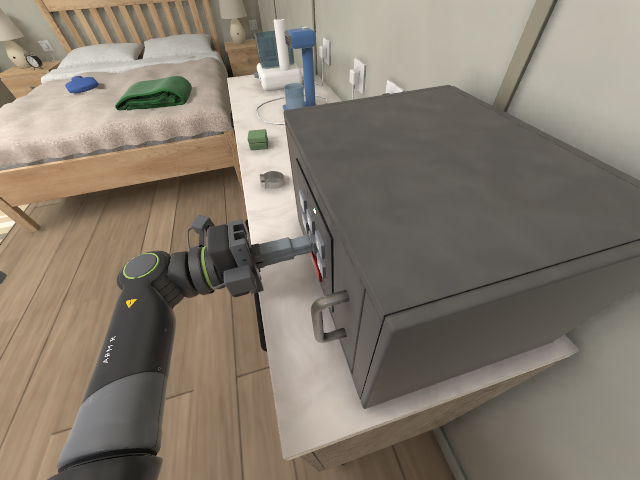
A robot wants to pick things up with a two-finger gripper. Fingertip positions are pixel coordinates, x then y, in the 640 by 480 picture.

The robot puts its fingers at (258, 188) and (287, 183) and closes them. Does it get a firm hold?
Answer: Yes

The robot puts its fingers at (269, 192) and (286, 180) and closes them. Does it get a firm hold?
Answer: No

